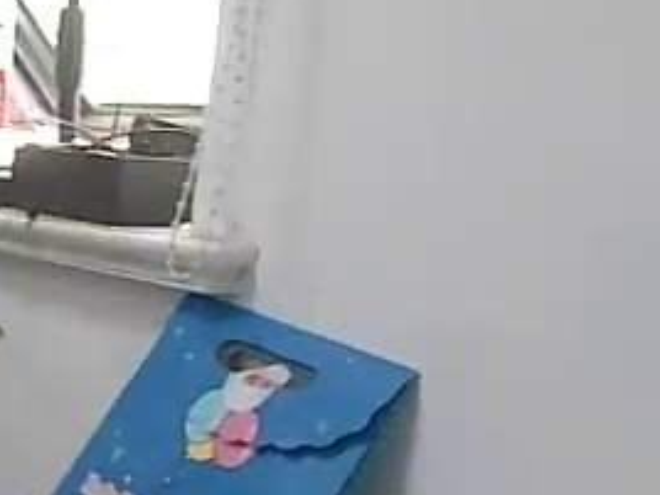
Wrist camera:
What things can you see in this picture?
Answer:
There is a blue decorated bag-like item with a handle hole, a pale wall, and an opening at the upper left with dark objects beyond it.
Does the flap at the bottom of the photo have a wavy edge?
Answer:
Yes, part of its edge is wavy.
How far away does point 543,323 sit from the point where this was shot? (Unit: inches) Just the number.
Answer:
21.9
Which is closer: point 333,437, the point near 60,232?
Answer:
point 333,437
dist the blue card near 225,491 to point 124,102? (Unit: inches) Just the number.
Answer:
22.2
Need depth of the blue card near 225,491 from the camera. (Unit: inches) Just the number.
Answer:
23.9
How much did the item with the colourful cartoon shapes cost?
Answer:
Can't tell from the photo.
